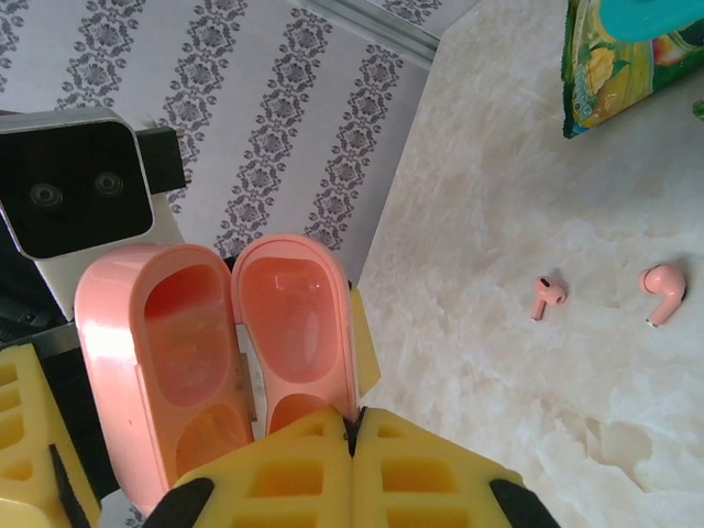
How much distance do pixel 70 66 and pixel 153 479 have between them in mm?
734

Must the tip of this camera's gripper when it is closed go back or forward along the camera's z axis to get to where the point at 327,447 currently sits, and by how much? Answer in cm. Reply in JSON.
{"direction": "back", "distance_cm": 2.1}

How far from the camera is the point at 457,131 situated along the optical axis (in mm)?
531

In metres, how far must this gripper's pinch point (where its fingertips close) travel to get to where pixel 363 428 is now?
0.015

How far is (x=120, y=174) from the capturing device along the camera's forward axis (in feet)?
0.467

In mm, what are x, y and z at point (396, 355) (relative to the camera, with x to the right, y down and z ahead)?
(51, 100, 500)

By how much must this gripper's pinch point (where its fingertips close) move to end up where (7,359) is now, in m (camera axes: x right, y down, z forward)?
(-0.096, -0.010, 0.025)

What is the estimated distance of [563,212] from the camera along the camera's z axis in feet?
1.026

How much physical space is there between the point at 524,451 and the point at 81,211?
0.917ft

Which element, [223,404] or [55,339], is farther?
[55,339]

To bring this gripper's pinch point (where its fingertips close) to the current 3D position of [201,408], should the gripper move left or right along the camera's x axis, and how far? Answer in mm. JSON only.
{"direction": "left", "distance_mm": 31}

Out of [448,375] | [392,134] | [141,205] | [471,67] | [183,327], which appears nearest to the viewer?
[183,327]

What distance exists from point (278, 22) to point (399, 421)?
74.5 centimetres

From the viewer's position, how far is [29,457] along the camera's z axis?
0.090 m

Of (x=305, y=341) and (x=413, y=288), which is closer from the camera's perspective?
(x=305, y=341)

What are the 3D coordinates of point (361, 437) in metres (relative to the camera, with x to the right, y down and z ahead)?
(0.002, 0.030, 0.076)

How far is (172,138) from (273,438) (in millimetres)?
125

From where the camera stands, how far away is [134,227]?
152mm

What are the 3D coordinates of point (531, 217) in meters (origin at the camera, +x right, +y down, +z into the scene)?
(0.144, -0.041, 0.346)

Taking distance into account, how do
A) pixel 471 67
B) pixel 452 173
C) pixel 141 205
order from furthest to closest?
pixel 471 67
pixel 452 173
pixel 141 205

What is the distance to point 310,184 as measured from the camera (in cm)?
73.4

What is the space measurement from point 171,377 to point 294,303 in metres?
0.028

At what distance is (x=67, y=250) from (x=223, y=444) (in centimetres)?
9.4

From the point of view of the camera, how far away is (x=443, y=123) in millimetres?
577

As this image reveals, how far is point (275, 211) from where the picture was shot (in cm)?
72.5

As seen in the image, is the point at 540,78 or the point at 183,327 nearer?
the point at 183,327

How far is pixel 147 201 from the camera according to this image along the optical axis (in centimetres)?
15.1
